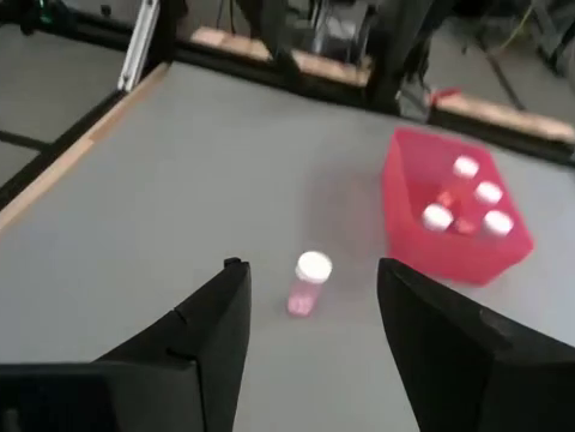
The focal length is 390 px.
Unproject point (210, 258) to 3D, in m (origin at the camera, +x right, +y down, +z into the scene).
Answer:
(-0.072, 0.039, 0.366)

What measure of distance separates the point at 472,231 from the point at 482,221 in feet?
0.064

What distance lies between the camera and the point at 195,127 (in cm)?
51.4

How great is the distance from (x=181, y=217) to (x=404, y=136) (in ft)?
0.917

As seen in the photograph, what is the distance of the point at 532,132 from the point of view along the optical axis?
68.1 centimetres

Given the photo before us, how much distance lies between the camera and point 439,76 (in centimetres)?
300.1

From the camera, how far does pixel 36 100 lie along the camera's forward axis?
72.60 inches

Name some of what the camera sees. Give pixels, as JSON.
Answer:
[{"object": "red bin", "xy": [409, 191]}]

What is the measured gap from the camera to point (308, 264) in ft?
0.988

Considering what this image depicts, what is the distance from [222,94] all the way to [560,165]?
0.555 m

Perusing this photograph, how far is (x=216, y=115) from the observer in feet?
1.789

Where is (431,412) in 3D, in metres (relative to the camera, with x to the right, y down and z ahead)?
(0.029, 0.040, 0.080)

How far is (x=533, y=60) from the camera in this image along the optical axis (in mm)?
3797

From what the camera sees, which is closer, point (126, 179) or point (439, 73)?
point (126, 179)

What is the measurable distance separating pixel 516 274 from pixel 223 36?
60.9 centimetres

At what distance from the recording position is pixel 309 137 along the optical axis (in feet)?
1.806

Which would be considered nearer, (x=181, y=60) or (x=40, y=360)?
(x=40, y=360)

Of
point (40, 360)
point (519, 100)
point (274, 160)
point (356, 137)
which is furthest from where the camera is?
point (519, 100)
